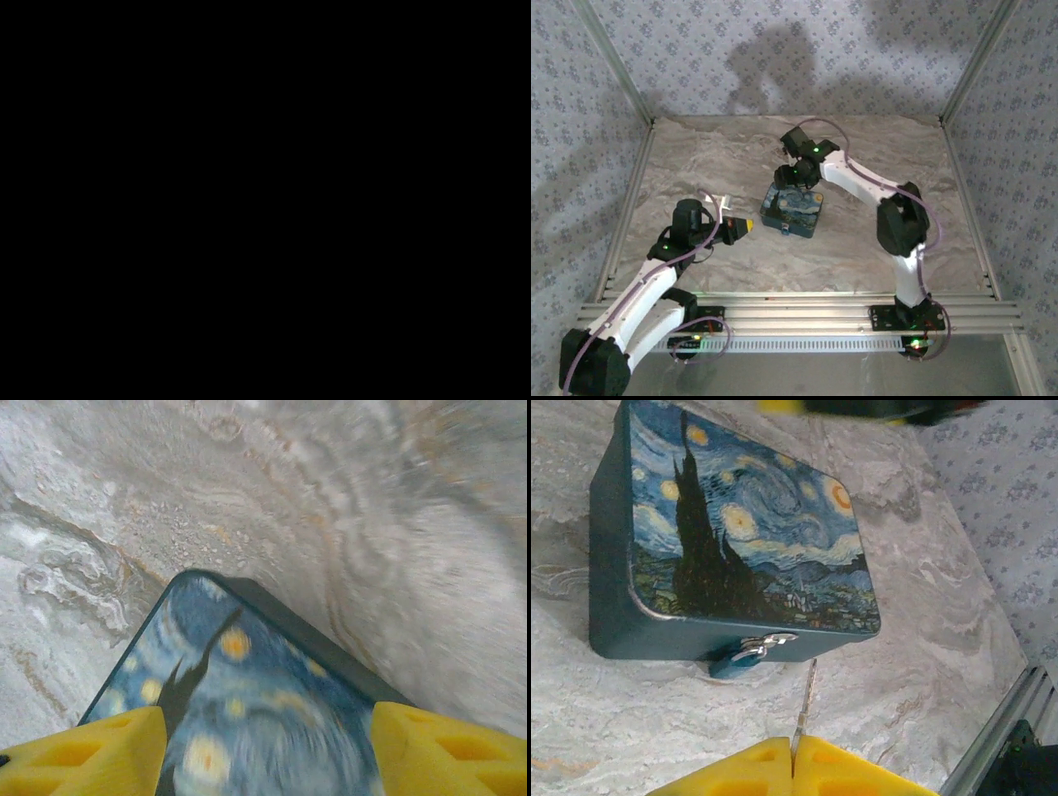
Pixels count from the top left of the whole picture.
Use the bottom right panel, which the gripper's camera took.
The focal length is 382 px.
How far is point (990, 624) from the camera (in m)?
0.607
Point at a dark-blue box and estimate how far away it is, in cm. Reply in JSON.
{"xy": [744, 540], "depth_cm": 20.8}
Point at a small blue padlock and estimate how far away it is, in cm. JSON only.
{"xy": [734, 661], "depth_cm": 23.4}
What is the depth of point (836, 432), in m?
0.498
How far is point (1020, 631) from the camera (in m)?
0.717
